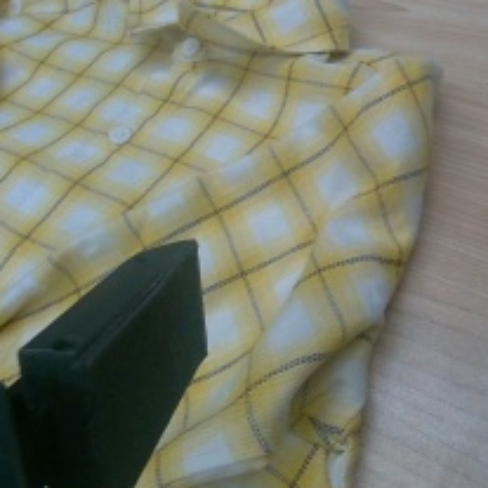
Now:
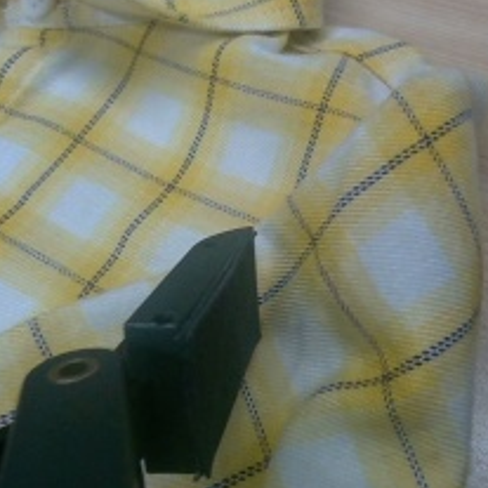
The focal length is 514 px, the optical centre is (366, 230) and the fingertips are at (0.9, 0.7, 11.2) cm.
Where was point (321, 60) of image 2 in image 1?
[347, 64]
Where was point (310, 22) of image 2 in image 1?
[341, 46]
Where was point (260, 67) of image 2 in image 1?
[314, 70]
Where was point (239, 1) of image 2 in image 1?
[302, 37]
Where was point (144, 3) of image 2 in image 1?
[253, 41]
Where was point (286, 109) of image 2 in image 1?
[328, 90]
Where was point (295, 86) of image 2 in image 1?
[332, 78]
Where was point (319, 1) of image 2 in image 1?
[346, 34]
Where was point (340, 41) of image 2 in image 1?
[359, 55]
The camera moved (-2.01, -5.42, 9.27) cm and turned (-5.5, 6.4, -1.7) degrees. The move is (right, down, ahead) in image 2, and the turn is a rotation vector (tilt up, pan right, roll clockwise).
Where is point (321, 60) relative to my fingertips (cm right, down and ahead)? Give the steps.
Same point in image 1: (347, 64)
Lens distortion: small
Corrected for the turn = (347, 64) rotated by (5.5, -6.4, 1.7) degrees = (293, 4)
Disparity in y = 4 - 60 = -56 px
Pixels from centre = 4 - 230 = -226 px
Depth = (focal length * move down - pixels from centre * move ahead) / disparity = (514 * (-5.42) - (-226) * 9.27) / (-56) = (-2785.88 - (-2095.02)) / (-56) = -690.86 / (-56) = 12.3 cm
Right of the camera = (x - centre x) * depth / focal length = (321 - 366) * 12.3 / 514 = -1.1 cm
Down from the camera = (y - centre y) * depth / focal length = (60 - 230) * 12.3 / 514 = -4.1 cm
From the fingertips = (right, down, depth) - fingertips = (-1.1, -4.1, 12.3) - (0.9, 0.7, 11.2) = (-2.0, -4.8, 1.1) cm
Between the fingers? no
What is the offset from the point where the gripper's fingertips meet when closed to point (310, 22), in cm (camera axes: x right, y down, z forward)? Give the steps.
Same point in image 1: (341, 46)
Lens distortion: small
Corrected for the turn = (341, 46) rotated by (5.5, -6.4, 1.7) degrees = (287, -16)
Disparity in y = -16 - 22 = -38 px
Pixels from centre = -16 - 230 = -246 px
Depth = (focal length * move down - pixels from centre * move ahead) / disparity = (514 * (-5.42) - (-246) * 9.27) / (-38) = (-2785.88 - (-2280.42)) / (-38) = -505.46 / (-38) = 13.3 cm
Right of the camera = (x - centre x) * depth / focal length = (310 - 366) * 13.3 / 514 = -1.4 cm
Down from the camera = (y - centre y) * depth / focal length = (22 - 230) * 13.3 / 514 = -5.4 cm
From the fingertips = (right, down, depth) - fingertips = (-1.4, -5.4, 13.3) - (0.9, 0.7, 11.2) = (-2.3, -6.1, 2.1) cm
Between the fingers? no
